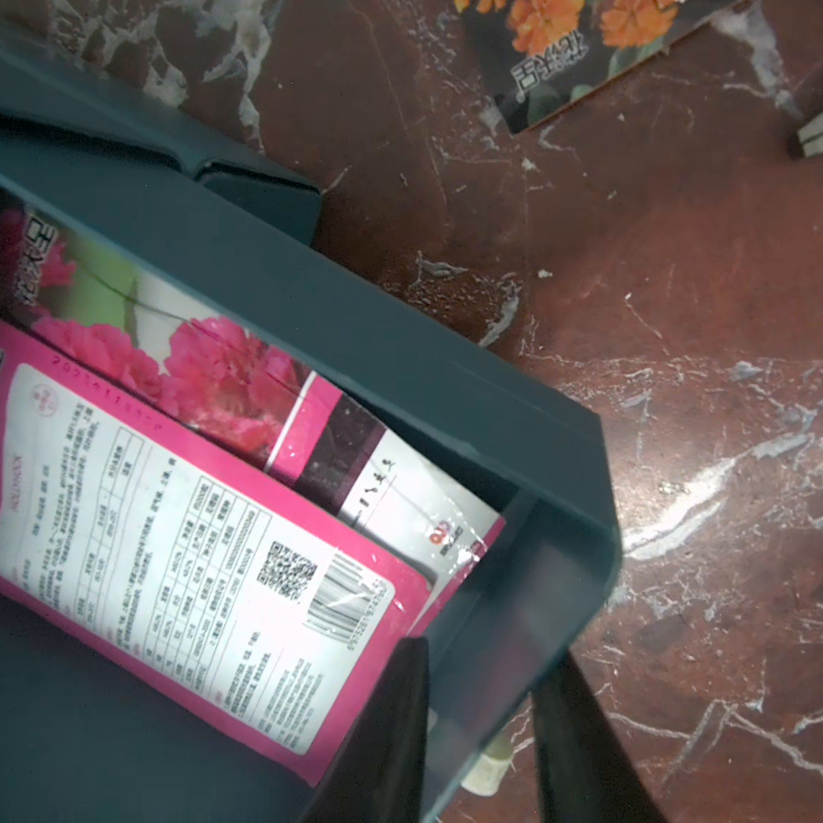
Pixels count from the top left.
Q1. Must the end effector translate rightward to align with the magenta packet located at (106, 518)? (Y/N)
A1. N

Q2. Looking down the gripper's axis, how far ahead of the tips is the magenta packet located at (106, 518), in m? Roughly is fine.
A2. 0.07 m

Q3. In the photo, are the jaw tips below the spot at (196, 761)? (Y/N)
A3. N

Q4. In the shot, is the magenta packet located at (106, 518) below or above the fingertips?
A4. above

